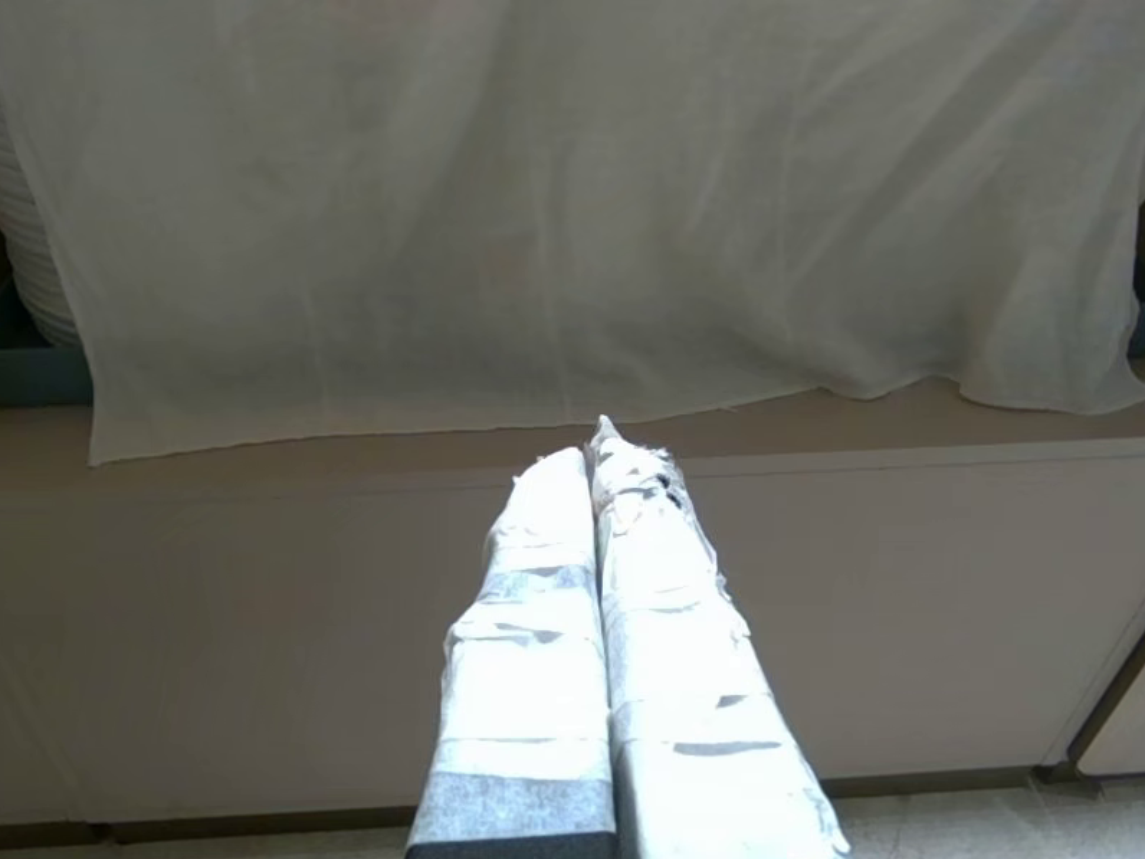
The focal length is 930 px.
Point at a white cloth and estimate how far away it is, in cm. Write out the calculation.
Position in the image: (488, 213)
Endpoints: (48, 230), (1134, 230)
Span in pixels = 1134 - 48 = 1086 px
Physical span ≈ 60.9 cm
Depth = focal length · physical span / span in pixels = 930 · 60.9 / 1086 = 52.2 cm
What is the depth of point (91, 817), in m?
0.74
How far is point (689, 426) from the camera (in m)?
0.55
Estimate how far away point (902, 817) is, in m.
0.77
